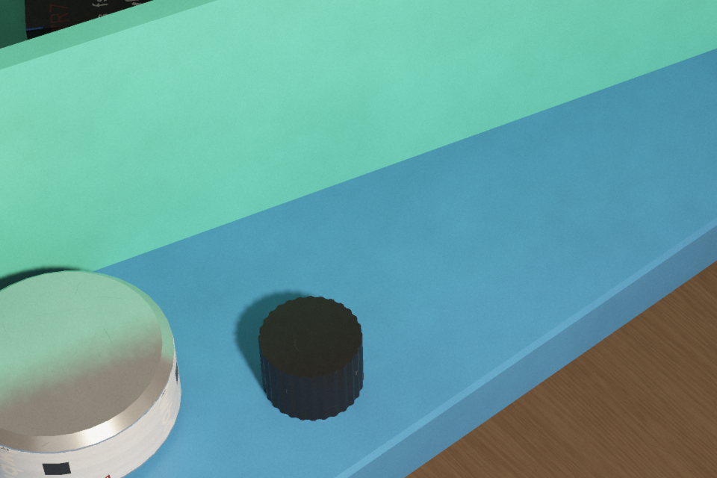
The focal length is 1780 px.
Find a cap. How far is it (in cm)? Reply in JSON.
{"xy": [311, 358], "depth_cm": 66.1}
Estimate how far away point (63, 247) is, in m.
0.710
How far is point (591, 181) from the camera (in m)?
0.755
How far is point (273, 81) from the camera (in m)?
0.698
